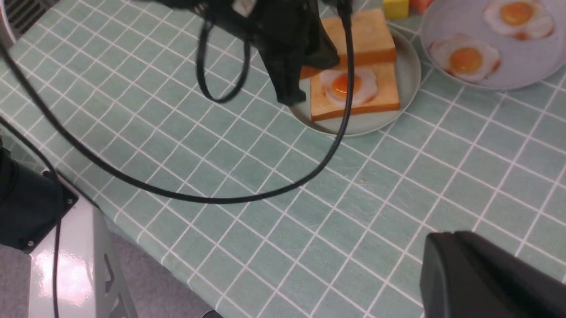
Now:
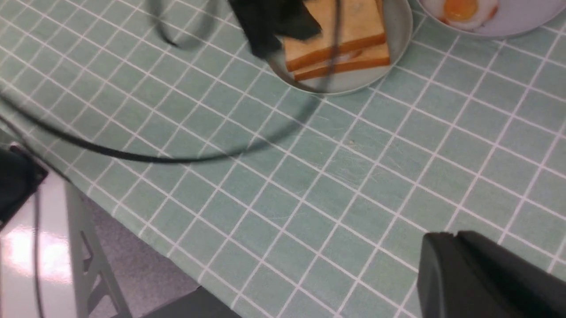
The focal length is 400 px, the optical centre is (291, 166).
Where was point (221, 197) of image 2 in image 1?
[239, 228]
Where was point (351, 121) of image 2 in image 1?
[362, 161]
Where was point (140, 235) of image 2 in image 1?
[162, 260]
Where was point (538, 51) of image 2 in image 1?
[537, 104]
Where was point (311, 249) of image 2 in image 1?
[323, 282]
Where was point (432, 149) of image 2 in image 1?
[438, 191]
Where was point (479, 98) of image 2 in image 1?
[481, 146]
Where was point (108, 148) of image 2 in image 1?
[134, 179]
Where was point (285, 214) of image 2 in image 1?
[299, 246]
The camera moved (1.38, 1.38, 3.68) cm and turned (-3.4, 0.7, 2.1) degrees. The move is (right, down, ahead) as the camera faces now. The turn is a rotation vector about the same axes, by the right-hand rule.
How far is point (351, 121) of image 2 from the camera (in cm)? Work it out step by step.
Same point in image 1: (362, 161)
Lens distortion: small
Corrected for the turn = (362, 161) rotated by (3.4, -0.7, -2.1) degrees = (356, 135)
Parallax in y = 135 - 121 = 14 px
Pixels from centre = 135 - 166 = -31 px
Depth = (focal length * move down - pixels from centre * move ahead) / parallax = (400 * 1.38 - (-31) * 3.68) / 14 = (552 - (-114.08)) / 14 = 666.08 / 14 = 47.6 cm
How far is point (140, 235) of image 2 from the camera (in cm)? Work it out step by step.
Same point in image 1: (162, 260)
Lens distortion: small
Corrected for the turn = (162, 260) rotated by (3.4, -0.7, -2.1) degrees = (161, 240)
Parallax in x = 161 - 140 = 21 px
Pixels from centre = 161 - 291 = -130 px
Depth = (focal length * move right - pixels from centre * move ahead) / parallax = (400 * 1.38 - (-130) * 3.68) / 21 = (552 - (-478.4)) / 21 = 1030.4 / 21 = 49.1 cm
